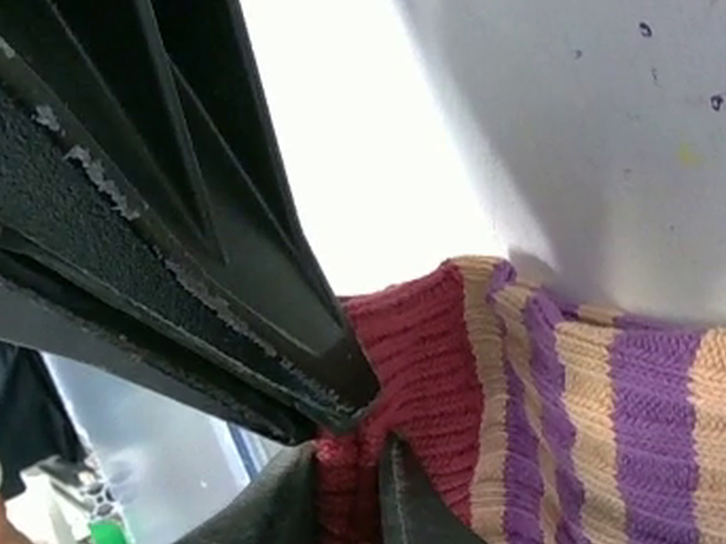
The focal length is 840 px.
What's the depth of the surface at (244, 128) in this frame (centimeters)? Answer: 12.5 cm
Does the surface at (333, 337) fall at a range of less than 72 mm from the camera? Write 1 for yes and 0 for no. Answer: 0
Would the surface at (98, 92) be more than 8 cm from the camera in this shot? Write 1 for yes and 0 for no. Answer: 1
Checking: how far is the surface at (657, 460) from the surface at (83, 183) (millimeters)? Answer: 91 mm
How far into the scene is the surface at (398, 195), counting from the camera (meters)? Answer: 0.188 m
